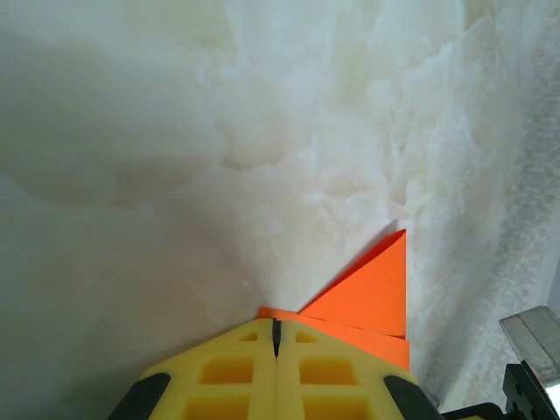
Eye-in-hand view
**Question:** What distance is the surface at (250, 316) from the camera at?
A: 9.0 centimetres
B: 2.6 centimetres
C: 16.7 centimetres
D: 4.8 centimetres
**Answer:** A

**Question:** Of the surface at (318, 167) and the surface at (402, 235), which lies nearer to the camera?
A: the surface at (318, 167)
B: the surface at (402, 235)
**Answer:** A

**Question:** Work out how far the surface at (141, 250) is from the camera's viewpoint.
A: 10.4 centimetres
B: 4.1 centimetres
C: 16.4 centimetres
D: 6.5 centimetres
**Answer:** D

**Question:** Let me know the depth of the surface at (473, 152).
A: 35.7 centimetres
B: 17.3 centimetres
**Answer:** B

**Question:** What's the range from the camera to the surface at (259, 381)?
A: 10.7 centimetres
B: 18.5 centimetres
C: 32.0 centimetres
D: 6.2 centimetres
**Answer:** D

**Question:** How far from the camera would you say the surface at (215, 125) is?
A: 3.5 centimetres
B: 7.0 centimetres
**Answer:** B

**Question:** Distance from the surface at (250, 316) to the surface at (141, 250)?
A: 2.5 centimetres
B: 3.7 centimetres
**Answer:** B

